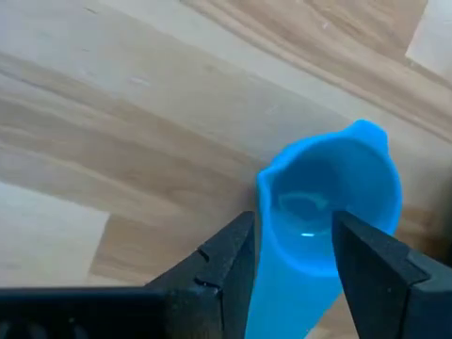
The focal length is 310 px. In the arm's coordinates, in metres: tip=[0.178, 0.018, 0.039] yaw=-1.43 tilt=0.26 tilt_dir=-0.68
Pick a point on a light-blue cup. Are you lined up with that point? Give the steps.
Light-blue cup: at (330, 174)
Where the gripper would land: (271, 190)
Error right in the image ≈ 0.031 m
Error up in the image ≈ 0.008 m
Image right, in the arm's axes = (cos(yaw), sin(yaw)) = (cos(-1.43), sin(-1.43)) = (0.140, -0.990)
Image up, in the arm's axes = (-sin(yaw), cos(yaw)) = (0.990, 0.140)
Move = error right · image right + error up · image up = 0.031 · (0.140, -0.990) + 0.008 · (0.990, 0.140) = (0.012, -0.030) m
Target = tip + move = (0.178, 0.018) + (0.012, -0.030) = (0.190, -0.012) m
Length of the move = √(0.012² + (-0.030)²) = 0.032 m
Lined up (within 0.02 m)? 0.032 ≥ 0.02, so no
